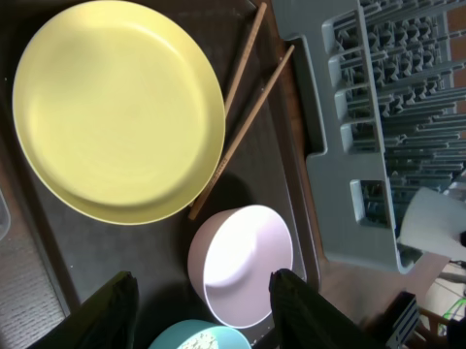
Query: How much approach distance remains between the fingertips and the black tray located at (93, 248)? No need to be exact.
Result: 14 centimeters
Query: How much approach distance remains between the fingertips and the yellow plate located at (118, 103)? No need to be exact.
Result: 21 centimeters
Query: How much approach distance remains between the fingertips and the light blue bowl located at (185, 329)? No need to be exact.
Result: 12 centimeters
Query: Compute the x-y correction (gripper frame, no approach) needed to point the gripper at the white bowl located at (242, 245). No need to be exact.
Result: 5 centimeters to the right, then 16 centimeters down
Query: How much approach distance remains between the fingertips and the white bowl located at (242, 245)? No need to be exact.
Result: 21 centimeters
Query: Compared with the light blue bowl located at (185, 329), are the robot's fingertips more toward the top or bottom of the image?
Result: top
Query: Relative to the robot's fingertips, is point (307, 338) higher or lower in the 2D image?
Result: lower
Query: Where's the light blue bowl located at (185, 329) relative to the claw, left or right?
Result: left
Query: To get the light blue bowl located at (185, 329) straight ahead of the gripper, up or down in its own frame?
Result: down
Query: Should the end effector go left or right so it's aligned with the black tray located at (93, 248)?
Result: left
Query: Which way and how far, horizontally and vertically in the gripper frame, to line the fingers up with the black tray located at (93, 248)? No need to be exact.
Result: 9 centimeters to the left, then 10 centimeters down
